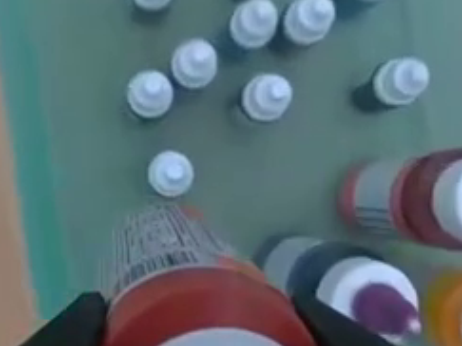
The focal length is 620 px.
Width of the small white-capped bottle located at <267, 96> please. (Unit: inches)
0.8 inches
How far is the small white-capped bottle located at <267, 96> away from the white cap located at <149, 90> (inches)?
1.8 inches
